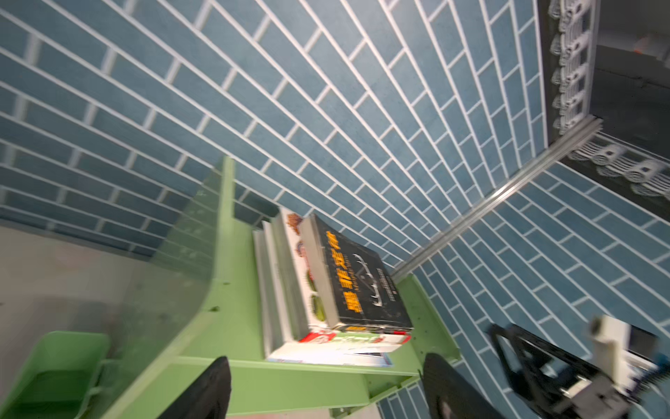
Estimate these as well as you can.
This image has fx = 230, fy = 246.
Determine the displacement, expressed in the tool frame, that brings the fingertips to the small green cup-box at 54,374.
Left 14.4 inches, down 8.5 inches, forward 5.7 inches.
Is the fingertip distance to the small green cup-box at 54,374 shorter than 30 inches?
Yes.
